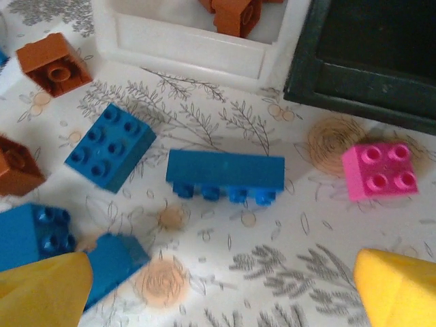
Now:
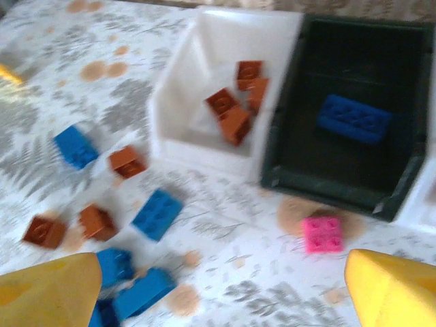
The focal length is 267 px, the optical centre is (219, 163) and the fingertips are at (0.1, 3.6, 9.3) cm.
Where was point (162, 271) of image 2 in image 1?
[125, 239]
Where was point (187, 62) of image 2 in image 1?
out of view
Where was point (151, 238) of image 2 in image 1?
[102, 186]
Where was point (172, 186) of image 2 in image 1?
[136, 106]
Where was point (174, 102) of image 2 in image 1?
out of view
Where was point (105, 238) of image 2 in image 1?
[20, 191]
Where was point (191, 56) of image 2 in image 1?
out of view
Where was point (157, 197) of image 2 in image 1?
[107, 117]
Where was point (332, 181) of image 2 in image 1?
[410, 80]
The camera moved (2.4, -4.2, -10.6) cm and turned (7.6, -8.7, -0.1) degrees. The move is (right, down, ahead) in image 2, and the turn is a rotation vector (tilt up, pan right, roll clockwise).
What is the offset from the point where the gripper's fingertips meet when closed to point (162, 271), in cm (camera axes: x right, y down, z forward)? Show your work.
Same point in image 1: (125, 239)
Lens distortion: small
With the camera's turn undone = (125, 239) rotated by (-7.6, 8.7, 0.1) degrees = (165, 275)
Disparity in y = 275 − 271 = 4 px, too small to triangulate
Depth by eye ≈ 25.0 cm
Right of the camera = (x − centre x) × depth / focal length = (162 − 219) × 25.0 / 267 = -5.3 cm
Down from the camera = (y − centre y) × depth / focal length = (271 − 163) × 25.0 / 267 = 10.1 cm
From the fingertips = (right, down, depth) − fingertips = (-5.3, 10.1, 25.0) − (0.1, 3.6, 9.3) = (-5.4, 6.5, 15.7) cm
Between the fingers? no
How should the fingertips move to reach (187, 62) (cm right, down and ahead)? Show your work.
Same point in image 1: out of view, so can't triangulate
Depth by eye ≈ 29.8 cm
Right of the camera = (x − centre x) × depth / focal length = (187 − 219) × 29.8 / 267 = -3.6 cm
Down from the camera = (y − centre y) × depth / focal length = (62 − 163) × 29.8 / 267 = -11.3 cm
From the fingertips = (right, down, depth) − fingertips = (-3.6, -11.3, 29.8) − (0.1, 3.6, 9.3) = (-3.7, -14.9, 20.5) cm
Between the fingers? no
